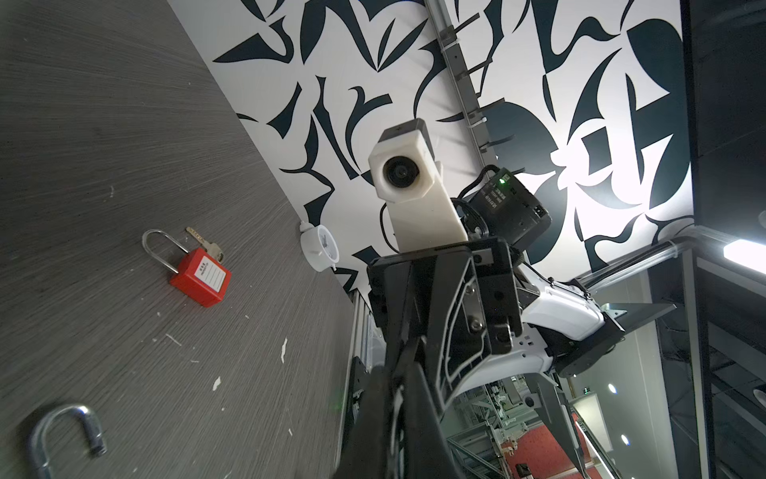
### How far is the red padlock located at x=200, y=278 laterally from where the fingertips are in cm?
Left 18.8 cm.

### Ignoring left-right and up-down, how far ahead of the fingers along the approach axis is the red padlock located at x=200, y=278 in cm?
15.8 cm.

